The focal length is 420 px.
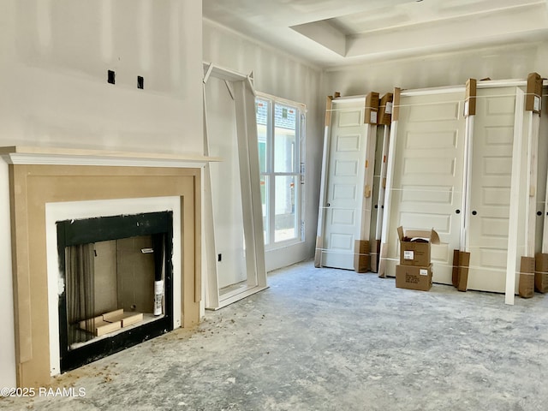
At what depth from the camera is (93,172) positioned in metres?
2.77

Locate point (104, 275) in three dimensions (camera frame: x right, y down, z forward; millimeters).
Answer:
(-1329, 546, 3252)

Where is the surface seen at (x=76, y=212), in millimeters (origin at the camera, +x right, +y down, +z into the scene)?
(-1297, 48, 2732)

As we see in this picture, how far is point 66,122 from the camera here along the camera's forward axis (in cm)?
265

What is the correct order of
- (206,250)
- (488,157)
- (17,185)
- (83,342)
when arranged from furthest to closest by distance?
1. (488,157)
2. (206,250)
3. (83,342)
4. (17,185)

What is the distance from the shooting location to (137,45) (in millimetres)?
3107

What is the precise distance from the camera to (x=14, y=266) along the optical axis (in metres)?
2.39

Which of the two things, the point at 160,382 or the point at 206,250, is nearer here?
the point at 160,382

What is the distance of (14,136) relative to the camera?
2395mm

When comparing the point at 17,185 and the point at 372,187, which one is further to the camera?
the point at 372,187

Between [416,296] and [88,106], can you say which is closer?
[88,106]

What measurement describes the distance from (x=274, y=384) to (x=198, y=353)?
2.35 feet

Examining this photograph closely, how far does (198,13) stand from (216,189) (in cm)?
185

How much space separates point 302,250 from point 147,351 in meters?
3.57

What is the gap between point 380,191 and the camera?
5.64 meters

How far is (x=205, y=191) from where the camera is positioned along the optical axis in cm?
404

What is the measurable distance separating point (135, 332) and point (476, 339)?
2689 mm

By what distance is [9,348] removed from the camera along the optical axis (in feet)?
7.89

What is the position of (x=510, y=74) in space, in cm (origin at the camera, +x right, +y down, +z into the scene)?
(296, -163, 520)

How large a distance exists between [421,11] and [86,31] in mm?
3879

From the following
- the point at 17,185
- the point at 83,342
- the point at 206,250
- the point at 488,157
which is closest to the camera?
the point at 17,185

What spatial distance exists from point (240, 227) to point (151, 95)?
2190 mm

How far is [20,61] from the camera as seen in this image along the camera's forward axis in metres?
2.40
